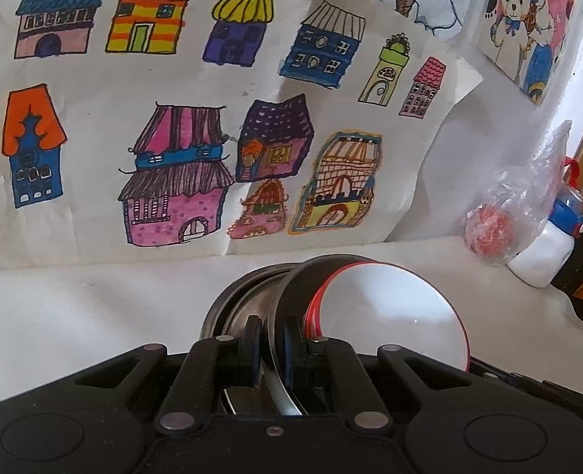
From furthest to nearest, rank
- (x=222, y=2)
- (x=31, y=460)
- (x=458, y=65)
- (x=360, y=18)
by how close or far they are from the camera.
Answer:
(x=458, y=65)
(x=360, y=18)
(x=222, y=2)
(x=31, y=460)

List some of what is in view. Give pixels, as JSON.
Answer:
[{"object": "steel plate", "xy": [245, 308]}]

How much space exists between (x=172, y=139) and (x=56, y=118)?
7.7cm

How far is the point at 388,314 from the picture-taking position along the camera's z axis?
0.608 feet

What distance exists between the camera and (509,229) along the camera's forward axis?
375 millimetres

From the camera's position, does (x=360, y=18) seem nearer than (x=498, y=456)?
No

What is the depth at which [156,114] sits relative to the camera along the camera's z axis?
179 mm

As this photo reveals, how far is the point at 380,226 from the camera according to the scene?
0.346 meters

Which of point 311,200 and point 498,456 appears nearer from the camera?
point 498,456

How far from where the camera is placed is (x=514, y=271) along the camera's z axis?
42.0 cm

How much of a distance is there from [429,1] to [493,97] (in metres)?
0.171

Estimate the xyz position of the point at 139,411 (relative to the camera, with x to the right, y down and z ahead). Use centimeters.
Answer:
(-3.5, 4.1, 6.3)

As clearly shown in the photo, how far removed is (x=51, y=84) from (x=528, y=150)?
2.002 feet

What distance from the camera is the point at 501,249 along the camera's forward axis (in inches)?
15.48

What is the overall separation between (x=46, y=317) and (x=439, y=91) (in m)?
0.370

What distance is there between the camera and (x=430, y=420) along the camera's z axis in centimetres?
5.6

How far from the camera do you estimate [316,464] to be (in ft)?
0.154

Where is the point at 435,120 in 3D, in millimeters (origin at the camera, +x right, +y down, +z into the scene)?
(145, -117, 296)
